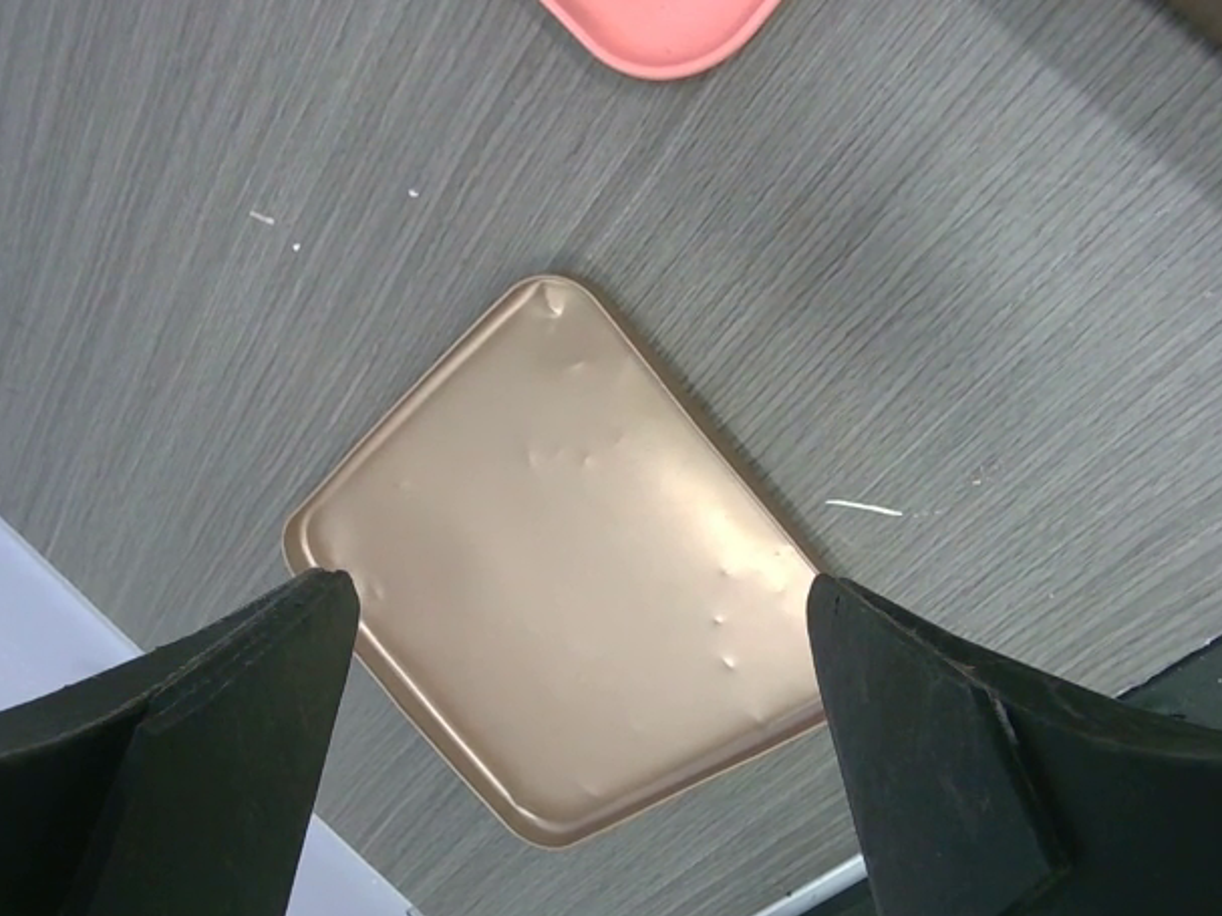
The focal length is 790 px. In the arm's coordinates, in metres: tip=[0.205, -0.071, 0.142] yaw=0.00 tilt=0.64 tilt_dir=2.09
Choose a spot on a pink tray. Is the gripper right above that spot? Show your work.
Pink tray: at (647, 39)
Going straight down, the gripper lands at: (720, 423)
Gap right in the image: about -0.025 m
Gap up in the image: about 0.115 m
Image right, in the arm's axes = (cos(yaw), sin(yaw)) = (cos(0.00), sin(0.00)) = (1.000, 0.000)
Image up, in the arm's axes = (-sin(yaw), cos(yaw)) = (0.000, 1.000)
Move = gap right * image right + gap up * image up = -0.025 * (1.000, 0.000) + 0.115 * (0.000, 1.000) = (-0.025, 0.115) m
Target = tip + move = (0.205, -0.071) + (-0.025, 0.115) = (0.180, 0.044) m
Length of the move = sqrt((-0.025)^2 + 0.115^2) = 0.118 m
Lined up (within 0.02 m)? 0.118 >= 0.02, so no
